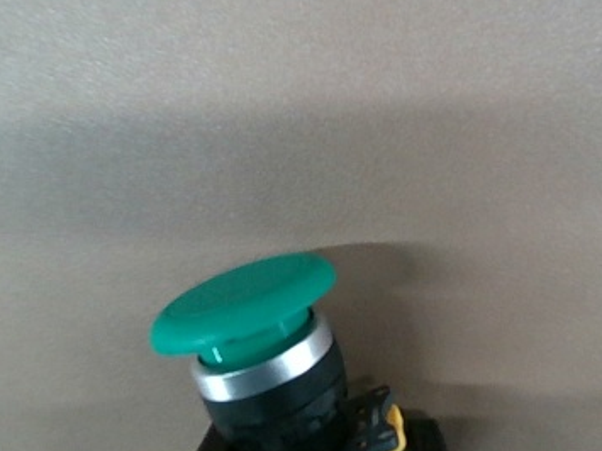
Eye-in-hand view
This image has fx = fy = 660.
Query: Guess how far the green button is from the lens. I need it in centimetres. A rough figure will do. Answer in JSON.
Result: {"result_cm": 13}
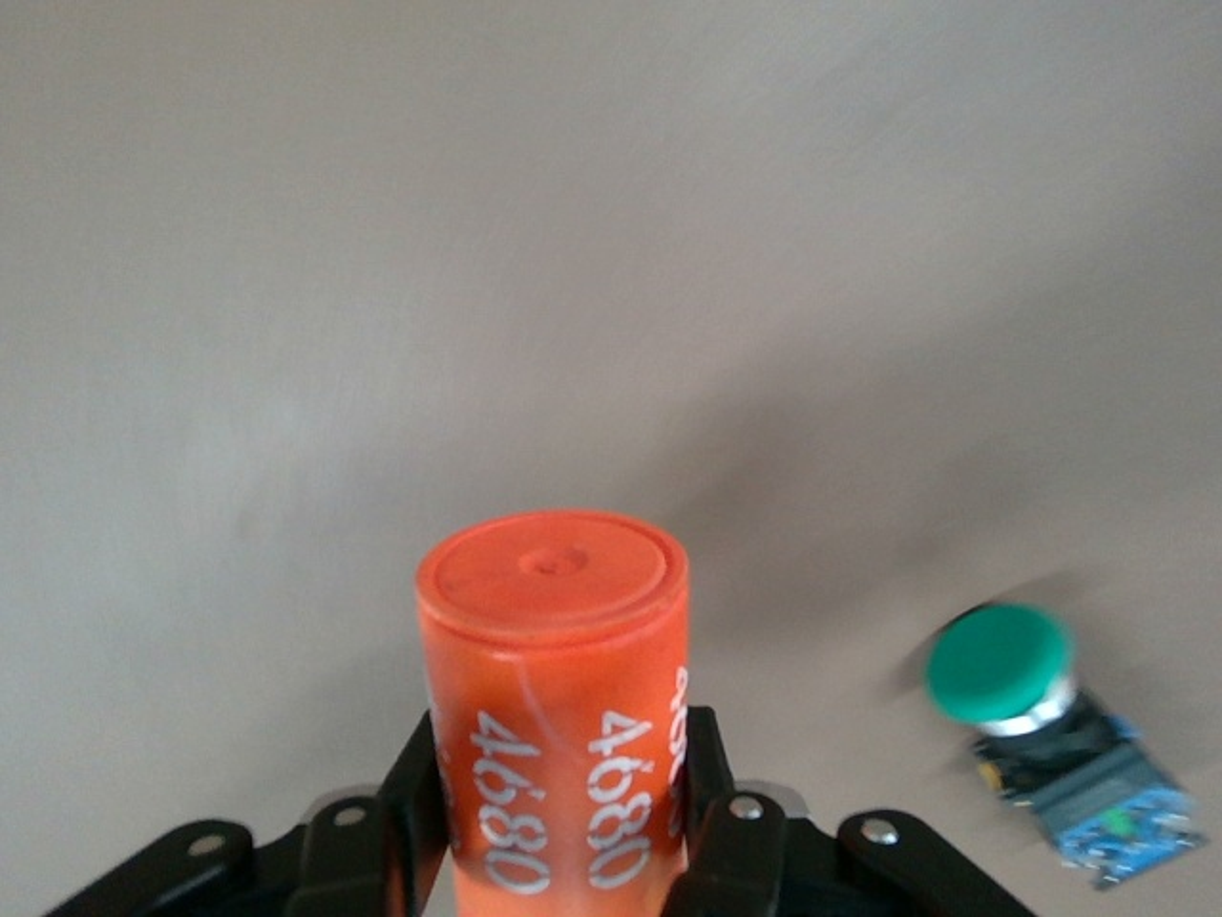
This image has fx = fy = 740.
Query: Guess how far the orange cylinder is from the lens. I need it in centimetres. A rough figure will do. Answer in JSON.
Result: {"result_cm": 11}
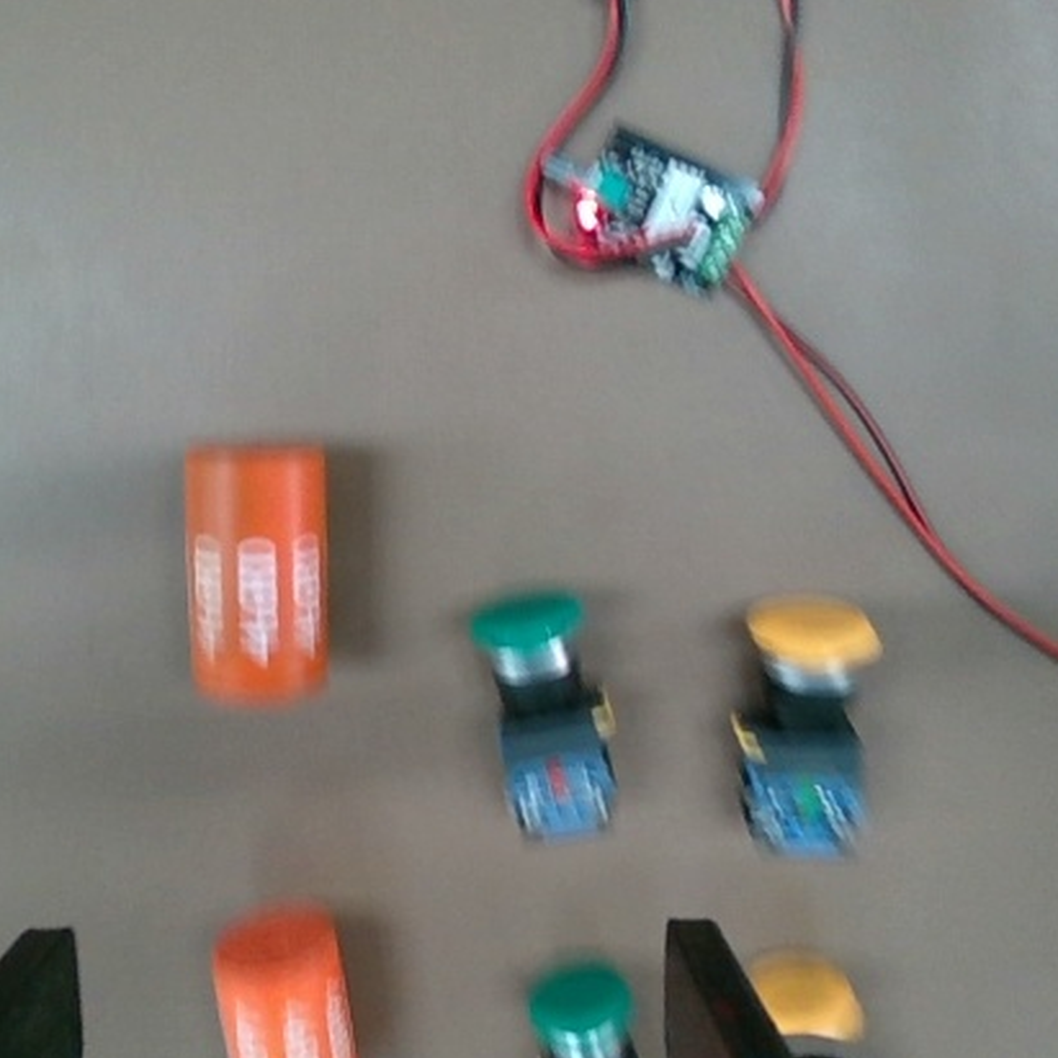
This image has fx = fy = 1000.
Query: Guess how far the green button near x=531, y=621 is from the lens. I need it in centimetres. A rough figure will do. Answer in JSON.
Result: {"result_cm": 32}
